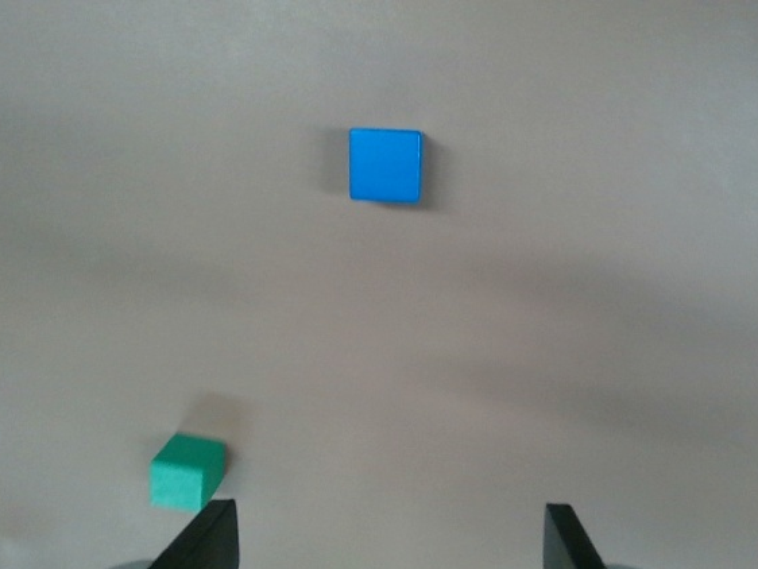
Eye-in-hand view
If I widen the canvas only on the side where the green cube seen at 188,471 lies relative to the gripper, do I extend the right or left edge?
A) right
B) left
B) left
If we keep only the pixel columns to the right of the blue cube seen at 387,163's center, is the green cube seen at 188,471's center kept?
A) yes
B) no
B) no
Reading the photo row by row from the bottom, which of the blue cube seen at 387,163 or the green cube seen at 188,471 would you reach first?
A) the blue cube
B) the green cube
B) the green cube
